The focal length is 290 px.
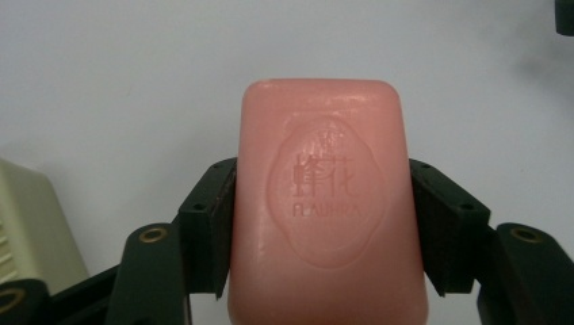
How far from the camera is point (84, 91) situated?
196 mm

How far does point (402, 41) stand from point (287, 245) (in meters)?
0.20

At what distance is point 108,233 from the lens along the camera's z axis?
15.8 cm

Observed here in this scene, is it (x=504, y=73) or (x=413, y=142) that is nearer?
(x=413, y=142)

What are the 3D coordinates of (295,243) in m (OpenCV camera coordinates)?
(0.002, 0.021, 0.076)

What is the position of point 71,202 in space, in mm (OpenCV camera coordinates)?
(-123, 23, 165)

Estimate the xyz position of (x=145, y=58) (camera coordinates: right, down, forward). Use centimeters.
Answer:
(-10.0, -7.4, 20.7)

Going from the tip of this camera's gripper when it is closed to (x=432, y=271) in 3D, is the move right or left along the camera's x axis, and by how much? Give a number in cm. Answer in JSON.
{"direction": "right", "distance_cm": 2.9}

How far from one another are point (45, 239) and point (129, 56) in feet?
0.43

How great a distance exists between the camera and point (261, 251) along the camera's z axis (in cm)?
7.6

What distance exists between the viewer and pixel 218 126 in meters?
0.18

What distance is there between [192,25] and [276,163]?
186mm

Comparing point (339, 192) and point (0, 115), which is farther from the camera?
point (0, 115)

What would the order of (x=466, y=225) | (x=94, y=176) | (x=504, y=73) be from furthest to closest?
(x=504, y=73)
(x=94, y=176)
(x=466, y=225)

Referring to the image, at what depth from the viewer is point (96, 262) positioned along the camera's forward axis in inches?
5.99

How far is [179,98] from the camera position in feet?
0.63

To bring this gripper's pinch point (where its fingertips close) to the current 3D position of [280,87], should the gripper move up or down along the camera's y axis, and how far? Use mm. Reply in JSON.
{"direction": "up", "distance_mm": 30}

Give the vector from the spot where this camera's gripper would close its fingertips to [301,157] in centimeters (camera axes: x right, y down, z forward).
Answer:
(-0.6, -0.9, -3.1)

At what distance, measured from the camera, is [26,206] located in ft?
0.46

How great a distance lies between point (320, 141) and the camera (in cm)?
8.3

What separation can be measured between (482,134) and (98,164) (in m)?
0.23

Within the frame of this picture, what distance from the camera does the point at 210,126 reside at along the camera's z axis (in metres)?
0.18

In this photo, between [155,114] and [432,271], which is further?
[155,114]

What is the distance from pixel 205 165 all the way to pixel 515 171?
183mm

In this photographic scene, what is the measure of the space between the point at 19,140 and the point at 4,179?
0.06 m

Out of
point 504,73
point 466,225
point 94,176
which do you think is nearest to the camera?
point 466,225

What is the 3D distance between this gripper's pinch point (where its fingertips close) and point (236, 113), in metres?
0.10
